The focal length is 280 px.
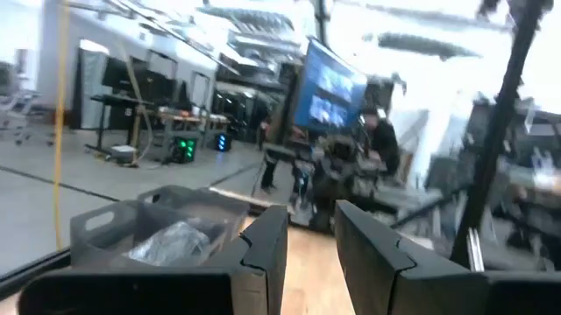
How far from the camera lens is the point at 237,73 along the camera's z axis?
17.717 feet

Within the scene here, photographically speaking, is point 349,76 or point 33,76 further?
point 33,76

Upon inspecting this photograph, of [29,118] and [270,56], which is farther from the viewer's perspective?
[270,56]

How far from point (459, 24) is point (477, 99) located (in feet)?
3.790

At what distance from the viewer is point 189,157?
4.665 metres

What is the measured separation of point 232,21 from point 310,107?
14.531ft

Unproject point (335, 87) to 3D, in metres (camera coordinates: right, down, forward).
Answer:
(0.283, -0.393, 1.531)

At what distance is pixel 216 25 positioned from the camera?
5.183m

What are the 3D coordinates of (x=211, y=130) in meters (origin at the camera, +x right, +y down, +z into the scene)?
(-1.360, -0.572, 5.428)

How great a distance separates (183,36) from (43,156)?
293.5 centimetres

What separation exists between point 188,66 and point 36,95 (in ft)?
7.594

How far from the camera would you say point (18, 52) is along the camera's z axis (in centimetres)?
405.6

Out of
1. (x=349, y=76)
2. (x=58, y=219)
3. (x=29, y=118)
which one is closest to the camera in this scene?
(x=349, y=76)

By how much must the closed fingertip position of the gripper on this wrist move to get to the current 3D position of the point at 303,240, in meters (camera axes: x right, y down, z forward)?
(0.042, 0.178, 0.594)

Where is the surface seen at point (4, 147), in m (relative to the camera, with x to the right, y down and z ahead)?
(-3.385, -0.162, 3.422)

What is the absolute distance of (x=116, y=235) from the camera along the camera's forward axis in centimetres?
46.2

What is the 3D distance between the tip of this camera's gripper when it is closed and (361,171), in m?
0.540

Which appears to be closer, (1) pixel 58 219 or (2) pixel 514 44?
(2) pixel 514 44

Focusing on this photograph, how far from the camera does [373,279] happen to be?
0.229ft

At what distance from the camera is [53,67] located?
169.61 inches

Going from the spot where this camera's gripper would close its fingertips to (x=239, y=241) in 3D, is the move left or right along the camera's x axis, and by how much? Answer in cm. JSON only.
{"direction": "left", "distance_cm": 2.1}

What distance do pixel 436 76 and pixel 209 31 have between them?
3.994 metres

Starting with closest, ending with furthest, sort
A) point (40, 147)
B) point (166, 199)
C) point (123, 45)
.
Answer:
point (166, 199)
point (40, 147)
point (123, 45)

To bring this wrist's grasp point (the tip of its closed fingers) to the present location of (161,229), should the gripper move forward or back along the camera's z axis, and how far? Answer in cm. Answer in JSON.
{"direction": "forward", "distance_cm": 34.3}

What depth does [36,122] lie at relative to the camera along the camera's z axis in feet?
14.068

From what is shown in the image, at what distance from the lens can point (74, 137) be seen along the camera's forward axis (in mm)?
4350

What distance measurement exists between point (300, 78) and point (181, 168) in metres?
3.181
